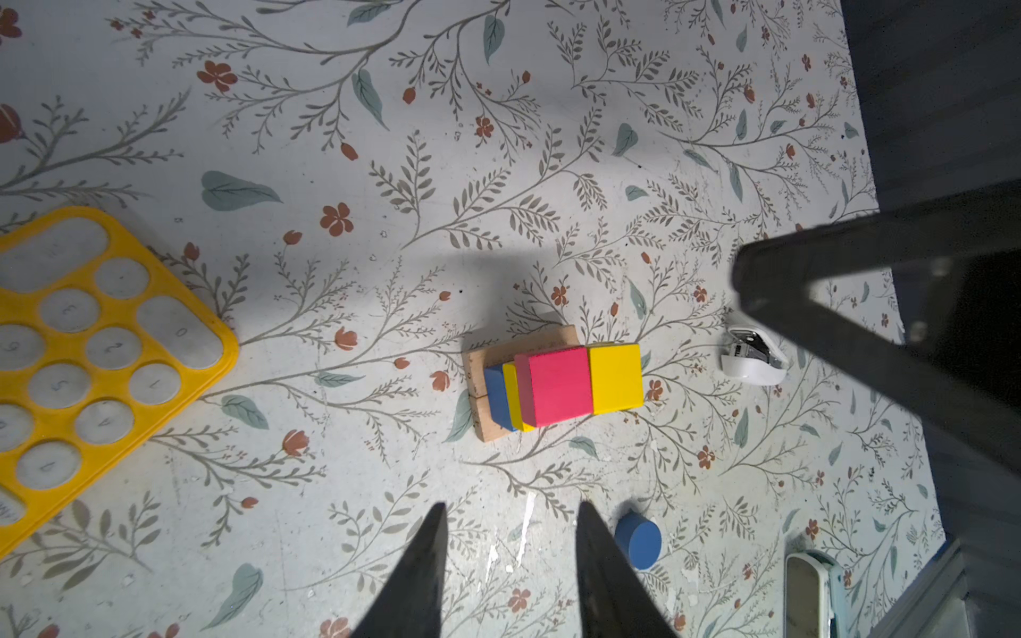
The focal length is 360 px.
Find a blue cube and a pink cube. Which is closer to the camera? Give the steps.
Blue cube: at (494, 373), depth ≈ 19.2 cm
Pink cube: at (554, 382), depth ≈ 15.7 cm
Depths: 15.7 < 19.2
Answer: pink cube
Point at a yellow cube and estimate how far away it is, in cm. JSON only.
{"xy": [614, 362], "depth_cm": 17.1}
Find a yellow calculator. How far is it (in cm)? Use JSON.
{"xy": [115, 349], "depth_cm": 14.7}
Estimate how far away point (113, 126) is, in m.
0.160
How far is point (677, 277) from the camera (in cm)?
29.5
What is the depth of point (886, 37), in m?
0.442
